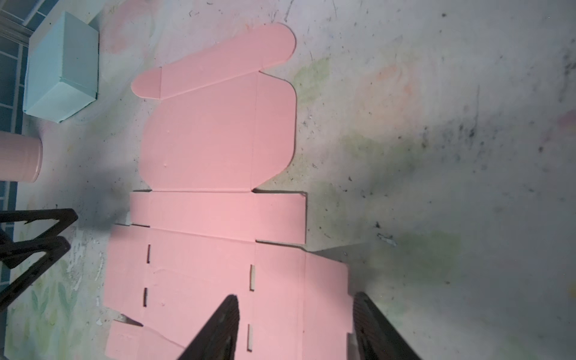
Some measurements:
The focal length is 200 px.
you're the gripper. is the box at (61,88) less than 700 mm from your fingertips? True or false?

true

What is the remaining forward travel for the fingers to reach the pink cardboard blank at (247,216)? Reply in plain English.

Measured along the approach axis, the fingertips are short of the pink cardboard blank at (247,216) by 87 mm.

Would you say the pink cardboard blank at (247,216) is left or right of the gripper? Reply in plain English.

Relative to my fingers, the pink cardboard blank at (247,216) is on my left.

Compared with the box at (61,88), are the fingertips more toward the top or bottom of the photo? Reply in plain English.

The fingertips are closer to the bottom edge than the box at (61,88).

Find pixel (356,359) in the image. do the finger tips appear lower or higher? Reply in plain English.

The finger tips are higher in the image.

